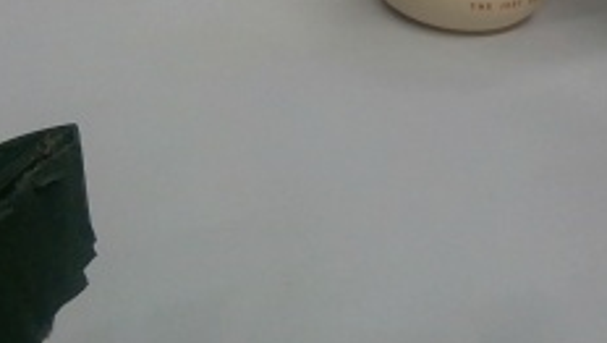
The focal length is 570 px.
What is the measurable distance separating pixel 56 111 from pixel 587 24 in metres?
0.30

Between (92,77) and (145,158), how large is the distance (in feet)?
0.23

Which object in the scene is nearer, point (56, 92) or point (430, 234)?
point (430, 234)

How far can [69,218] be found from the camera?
0.08 m

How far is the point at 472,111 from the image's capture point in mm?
270

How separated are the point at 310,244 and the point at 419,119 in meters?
0.09

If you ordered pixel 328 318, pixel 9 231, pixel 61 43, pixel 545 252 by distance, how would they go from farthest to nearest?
1. pixel 61 43
2. pixel 545 252
3. pixel 328 318
4. pixel 9 231

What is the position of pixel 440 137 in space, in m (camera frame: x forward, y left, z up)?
(0.254, -0.062, 0.016)

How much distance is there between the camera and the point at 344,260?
8.05 inches

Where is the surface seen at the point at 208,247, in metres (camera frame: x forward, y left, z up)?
(0.207, 0.034, -0.027)

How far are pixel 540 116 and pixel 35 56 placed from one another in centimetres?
25.6

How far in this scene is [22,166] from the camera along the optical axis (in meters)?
0.07

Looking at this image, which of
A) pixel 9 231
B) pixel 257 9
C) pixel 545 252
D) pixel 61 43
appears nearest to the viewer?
pixel 9 231

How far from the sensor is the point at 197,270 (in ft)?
0.65

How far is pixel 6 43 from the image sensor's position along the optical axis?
30.2 centimetres

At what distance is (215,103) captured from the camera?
26.8 centimetres

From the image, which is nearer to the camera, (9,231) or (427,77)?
(9,231)

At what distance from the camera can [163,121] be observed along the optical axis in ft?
0.84

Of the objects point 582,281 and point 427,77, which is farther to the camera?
point 427,77

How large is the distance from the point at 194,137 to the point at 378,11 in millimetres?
152

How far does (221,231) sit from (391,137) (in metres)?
0.09

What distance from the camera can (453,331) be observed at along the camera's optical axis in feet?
0.61

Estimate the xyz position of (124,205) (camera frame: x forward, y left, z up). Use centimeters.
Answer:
(22.0, 6.8, -1.3)
